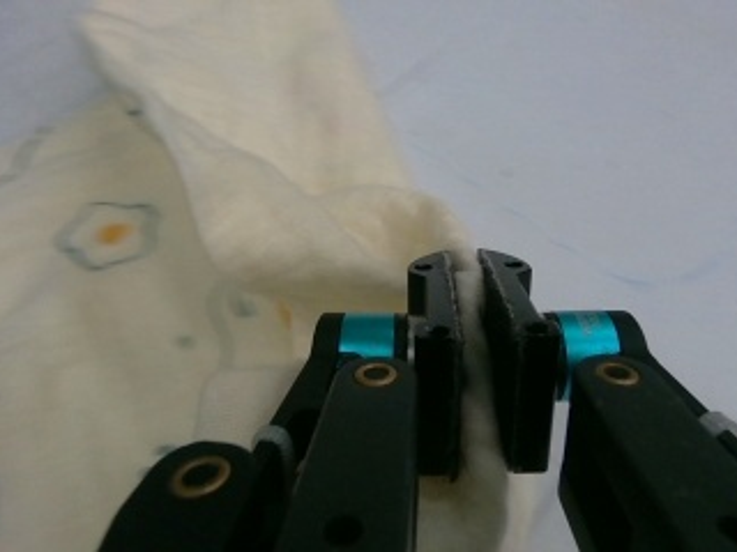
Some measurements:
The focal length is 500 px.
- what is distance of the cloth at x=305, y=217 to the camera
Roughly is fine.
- 15cm
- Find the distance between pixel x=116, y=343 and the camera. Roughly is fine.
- 15cm
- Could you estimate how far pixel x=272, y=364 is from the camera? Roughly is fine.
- 14cm
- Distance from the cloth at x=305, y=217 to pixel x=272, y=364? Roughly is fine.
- 4cm
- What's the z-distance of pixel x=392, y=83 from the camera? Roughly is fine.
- 20cm
